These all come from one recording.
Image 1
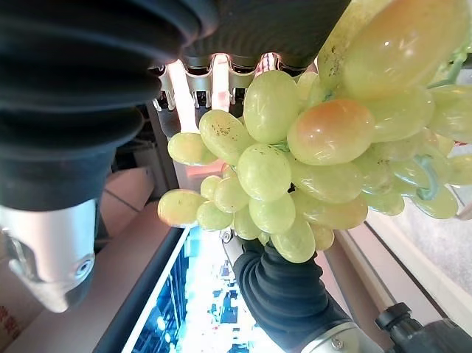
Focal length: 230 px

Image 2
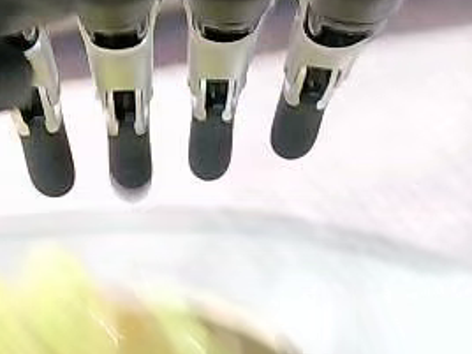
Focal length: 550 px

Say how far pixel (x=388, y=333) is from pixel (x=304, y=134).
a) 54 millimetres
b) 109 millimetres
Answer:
b) 109 millimetres
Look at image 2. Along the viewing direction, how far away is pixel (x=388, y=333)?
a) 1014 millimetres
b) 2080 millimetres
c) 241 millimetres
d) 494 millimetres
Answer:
c) 241 millimetres
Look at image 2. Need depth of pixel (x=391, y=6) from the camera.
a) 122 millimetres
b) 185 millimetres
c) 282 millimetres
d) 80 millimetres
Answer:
a) 122 millimetres
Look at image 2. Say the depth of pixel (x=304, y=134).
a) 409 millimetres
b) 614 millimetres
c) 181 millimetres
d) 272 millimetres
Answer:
c) 181 millimetres
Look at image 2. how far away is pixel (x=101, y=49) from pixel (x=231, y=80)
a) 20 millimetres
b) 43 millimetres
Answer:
b) 43 millimetres
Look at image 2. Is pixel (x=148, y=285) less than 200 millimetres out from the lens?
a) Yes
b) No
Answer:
b) No
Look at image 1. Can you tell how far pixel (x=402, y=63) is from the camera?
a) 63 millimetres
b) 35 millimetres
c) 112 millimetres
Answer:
a) 63 millimetres
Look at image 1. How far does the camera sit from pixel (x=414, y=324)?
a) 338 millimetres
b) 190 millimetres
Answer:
b) 190 millimetres
